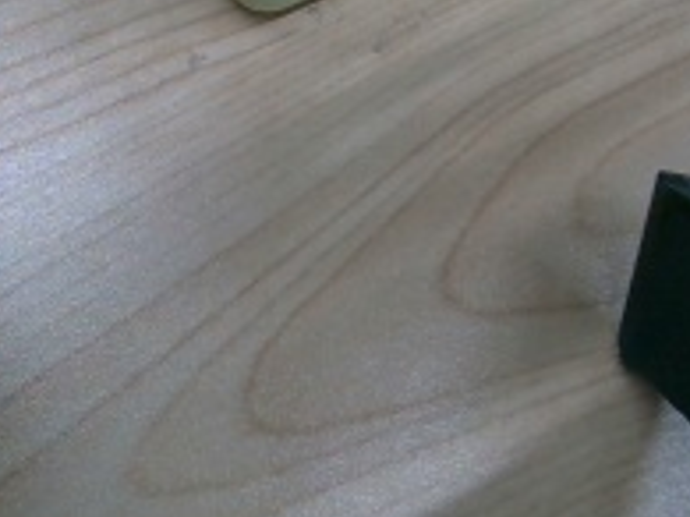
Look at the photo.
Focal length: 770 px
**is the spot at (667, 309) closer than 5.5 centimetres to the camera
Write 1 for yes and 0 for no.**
0

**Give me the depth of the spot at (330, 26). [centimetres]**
11.9 centimetres.

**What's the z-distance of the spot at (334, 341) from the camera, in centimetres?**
10.2 centimetres.

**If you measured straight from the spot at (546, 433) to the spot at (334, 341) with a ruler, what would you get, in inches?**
1.1 inches.

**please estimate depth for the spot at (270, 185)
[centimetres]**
10.8 centimetres.

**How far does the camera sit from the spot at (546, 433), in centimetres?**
10.4 centimetres.

